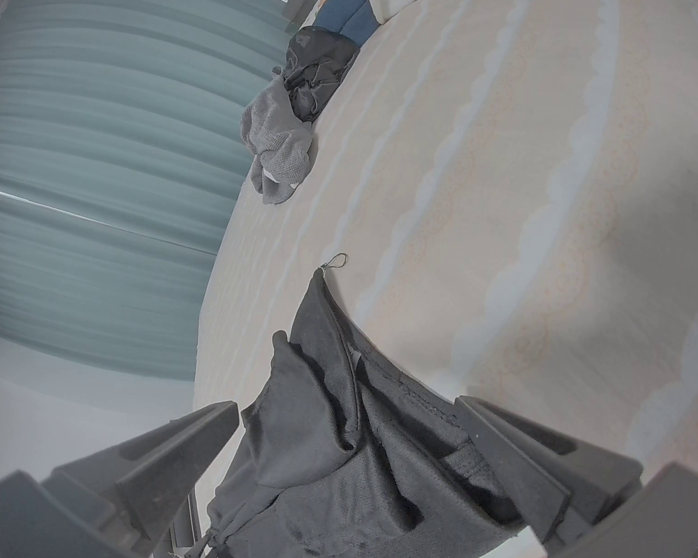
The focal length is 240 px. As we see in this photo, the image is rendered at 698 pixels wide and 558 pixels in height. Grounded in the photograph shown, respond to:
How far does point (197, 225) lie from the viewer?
1.403 meters

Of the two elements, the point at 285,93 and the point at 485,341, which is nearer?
the point at 485,341

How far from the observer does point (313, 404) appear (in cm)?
15.2

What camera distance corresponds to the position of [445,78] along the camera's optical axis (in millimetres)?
145

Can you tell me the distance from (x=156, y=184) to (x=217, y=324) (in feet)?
3.860

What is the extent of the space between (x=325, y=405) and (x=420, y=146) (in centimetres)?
18.8

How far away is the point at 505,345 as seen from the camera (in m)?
0.086

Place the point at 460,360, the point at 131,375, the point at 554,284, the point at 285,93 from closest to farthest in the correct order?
the point at 554,284
the point at 460,360
the point at 285,93
the point at 131,375

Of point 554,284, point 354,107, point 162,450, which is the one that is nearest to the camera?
point 162,450

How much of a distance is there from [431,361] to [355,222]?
12.7 centimetres

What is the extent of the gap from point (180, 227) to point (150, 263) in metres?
0.377

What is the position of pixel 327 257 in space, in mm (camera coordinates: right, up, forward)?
(-20, 20, 218)

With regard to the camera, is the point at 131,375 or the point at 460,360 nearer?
the point at 460,360

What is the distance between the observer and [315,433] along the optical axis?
0.139 metres

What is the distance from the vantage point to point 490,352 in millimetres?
90

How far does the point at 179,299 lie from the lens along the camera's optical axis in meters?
1.623

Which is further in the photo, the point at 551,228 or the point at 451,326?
the point at 451,326

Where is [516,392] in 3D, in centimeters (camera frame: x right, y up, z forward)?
(6.6, -4.4, 7.6)

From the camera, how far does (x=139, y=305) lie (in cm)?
148.0

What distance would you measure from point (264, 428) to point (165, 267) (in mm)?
1769

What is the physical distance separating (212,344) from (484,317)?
76.7 cm

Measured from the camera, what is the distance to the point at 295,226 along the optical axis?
302mm

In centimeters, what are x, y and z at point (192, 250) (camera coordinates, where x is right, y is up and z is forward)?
(-110.6, 20.8, 147.9)
